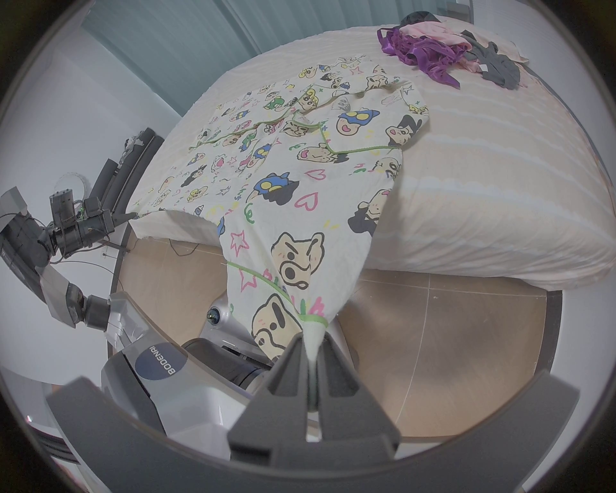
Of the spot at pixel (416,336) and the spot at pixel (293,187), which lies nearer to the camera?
The spot at pixel (293,187).
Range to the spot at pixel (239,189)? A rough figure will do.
Looks like 7 inches.
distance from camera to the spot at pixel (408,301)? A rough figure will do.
Roughly 19 inches from the viewpoint.
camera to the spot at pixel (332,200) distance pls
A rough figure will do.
5 inches, roughly.
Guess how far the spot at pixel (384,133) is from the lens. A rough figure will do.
6 inches, roughly.
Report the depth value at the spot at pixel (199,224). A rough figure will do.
The camera is 14 inches from the spot at pixel (199,224).
